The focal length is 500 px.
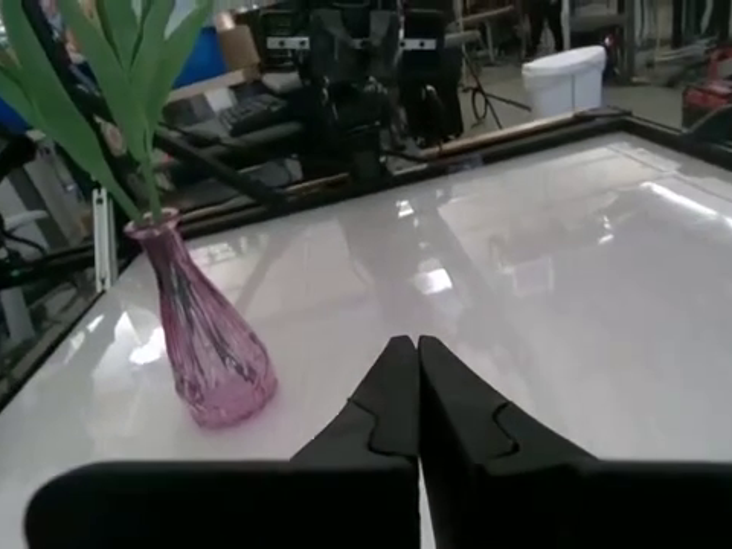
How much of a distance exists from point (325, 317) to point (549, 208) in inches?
10.84

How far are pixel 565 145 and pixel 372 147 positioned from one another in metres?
0.278

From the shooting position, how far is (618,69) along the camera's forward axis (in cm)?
435.3

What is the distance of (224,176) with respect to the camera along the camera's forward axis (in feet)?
2.363

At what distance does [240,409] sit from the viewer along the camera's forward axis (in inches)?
13.50

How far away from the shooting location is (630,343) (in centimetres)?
31.8

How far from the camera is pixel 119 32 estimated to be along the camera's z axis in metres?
0.242

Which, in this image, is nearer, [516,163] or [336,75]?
[336,75]

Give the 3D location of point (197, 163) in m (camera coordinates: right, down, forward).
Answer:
(-0.243, -0.159, 0.712)

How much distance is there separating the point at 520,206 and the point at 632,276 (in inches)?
7.58

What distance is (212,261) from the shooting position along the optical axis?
64.4 cm

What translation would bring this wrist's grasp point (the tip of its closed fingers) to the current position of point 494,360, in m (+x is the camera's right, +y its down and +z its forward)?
(0.077, 0.040, 0.229)

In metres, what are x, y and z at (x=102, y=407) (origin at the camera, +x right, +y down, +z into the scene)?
(-0.217, 0.110, 0.405)

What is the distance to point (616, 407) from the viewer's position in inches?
10.86

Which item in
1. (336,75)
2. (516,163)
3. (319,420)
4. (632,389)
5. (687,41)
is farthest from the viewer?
(687,41)

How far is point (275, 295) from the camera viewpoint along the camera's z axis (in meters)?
0.513

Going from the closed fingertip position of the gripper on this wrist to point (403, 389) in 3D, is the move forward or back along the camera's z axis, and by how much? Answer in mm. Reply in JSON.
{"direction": "back", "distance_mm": 31}

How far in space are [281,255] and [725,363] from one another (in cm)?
45.3

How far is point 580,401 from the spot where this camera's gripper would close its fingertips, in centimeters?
21.8

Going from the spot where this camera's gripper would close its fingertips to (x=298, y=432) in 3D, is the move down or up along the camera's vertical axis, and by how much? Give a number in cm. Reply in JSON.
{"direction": "down", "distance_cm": 8.4}

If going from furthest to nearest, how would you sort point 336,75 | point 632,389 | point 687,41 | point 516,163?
point 687,41
point 516,163
point 336,75
point 632,389

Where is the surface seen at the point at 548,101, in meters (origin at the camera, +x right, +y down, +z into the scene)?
(1.116, -1.059, 2.998)

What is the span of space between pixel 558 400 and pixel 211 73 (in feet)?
8.662

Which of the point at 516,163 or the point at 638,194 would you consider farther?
the point at 516,163

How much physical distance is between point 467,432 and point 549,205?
0.522 metres

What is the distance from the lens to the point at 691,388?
0.901ft
